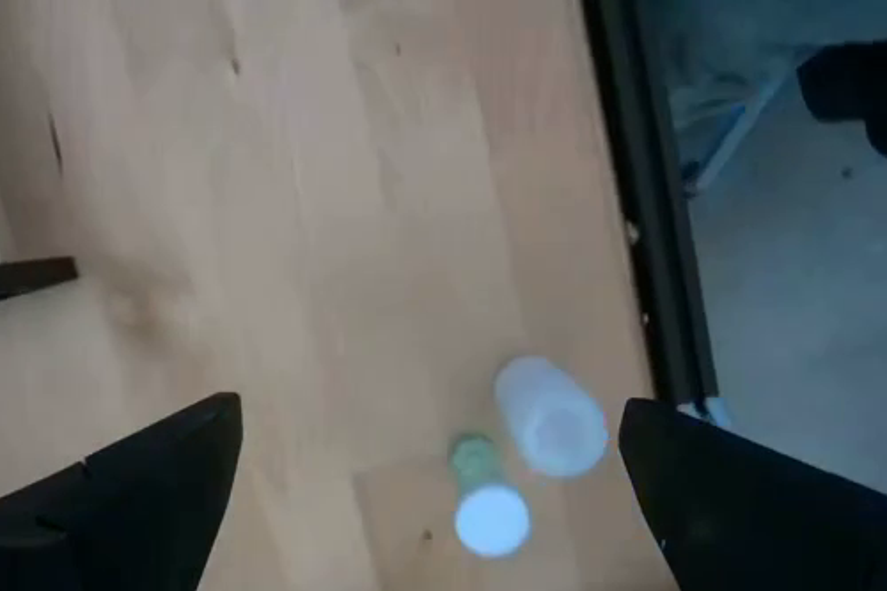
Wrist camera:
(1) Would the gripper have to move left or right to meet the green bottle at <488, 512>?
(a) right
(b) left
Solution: (a) right
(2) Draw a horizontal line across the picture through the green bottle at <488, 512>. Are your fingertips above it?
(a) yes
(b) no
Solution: (a) yes
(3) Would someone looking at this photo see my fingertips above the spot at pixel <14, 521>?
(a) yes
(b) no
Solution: (a) yes
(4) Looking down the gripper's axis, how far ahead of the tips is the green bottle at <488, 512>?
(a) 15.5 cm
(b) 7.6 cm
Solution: (b) 7.6 cm
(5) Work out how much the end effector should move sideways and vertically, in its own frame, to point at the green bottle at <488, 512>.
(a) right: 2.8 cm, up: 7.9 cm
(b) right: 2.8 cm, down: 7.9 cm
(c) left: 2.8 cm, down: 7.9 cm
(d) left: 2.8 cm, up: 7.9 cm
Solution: (b) right: 2.8 cm, down: 7.9 cm
